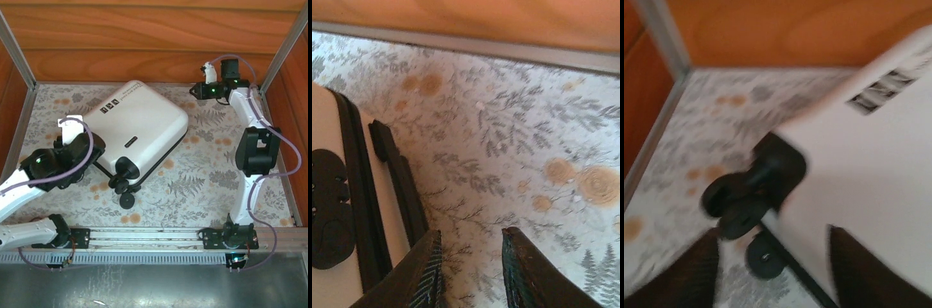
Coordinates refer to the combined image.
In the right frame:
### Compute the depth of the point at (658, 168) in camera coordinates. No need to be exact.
About 49cm

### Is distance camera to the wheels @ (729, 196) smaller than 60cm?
Yep

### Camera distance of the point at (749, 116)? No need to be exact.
About 55cm

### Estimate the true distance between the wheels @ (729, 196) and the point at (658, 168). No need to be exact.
About 31cm

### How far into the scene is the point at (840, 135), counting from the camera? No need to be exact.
About 23cm

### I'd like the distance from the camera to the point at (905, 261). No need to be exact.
About 17cm

